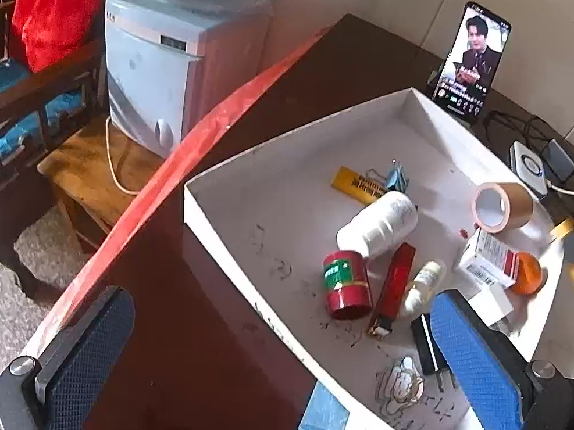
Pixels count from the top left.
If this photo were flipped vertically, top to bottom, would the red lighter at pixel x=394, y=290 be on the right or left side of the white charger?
left
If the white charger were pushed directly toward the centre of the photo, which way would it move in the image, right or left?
left
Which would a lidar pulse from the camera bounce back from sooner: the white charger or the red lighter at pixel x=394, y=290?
the red lighter
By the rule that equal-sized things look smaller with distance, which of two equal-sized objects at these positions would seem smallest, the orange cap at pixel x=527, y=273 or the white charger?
the white charger
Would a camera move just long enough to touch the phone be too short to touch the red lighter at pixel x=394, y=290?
no
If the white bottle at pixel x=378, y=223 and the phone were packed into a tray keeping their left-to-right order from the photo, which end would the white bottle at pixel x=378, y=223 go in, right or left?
left
